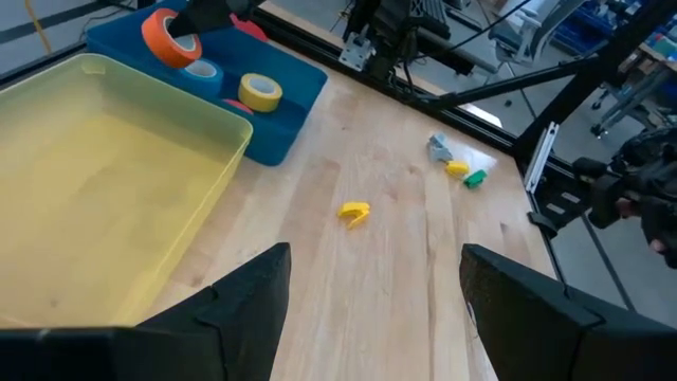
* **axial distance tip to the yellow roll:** 414 mm
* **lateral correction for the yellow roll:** left
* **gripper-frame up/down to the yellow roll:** up by 25 mm
